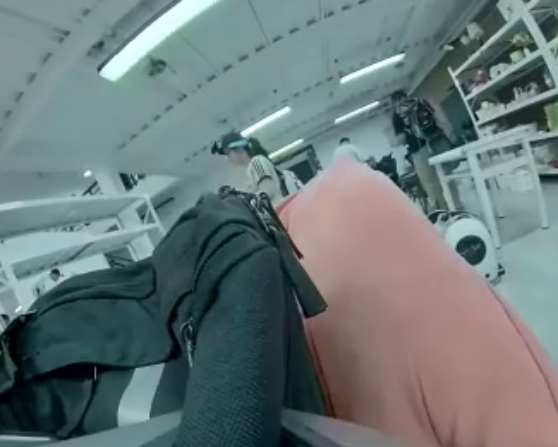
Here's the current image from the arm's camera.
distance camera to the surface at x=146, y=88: 2.85m
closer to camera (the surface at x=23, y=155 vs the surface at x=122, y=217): The surface at x=23, y=155
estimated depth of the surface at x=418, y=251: 0.21m
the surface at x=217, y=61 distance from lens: 3.09m
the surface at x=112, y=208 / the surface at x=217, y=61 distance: 2.27m
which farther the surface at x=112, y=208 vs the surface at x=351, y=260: The surface at x=112, y=208
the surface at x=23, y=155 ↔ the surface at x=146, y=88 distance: 1.68m
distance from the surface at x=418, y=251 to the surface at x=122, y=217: 3.77m
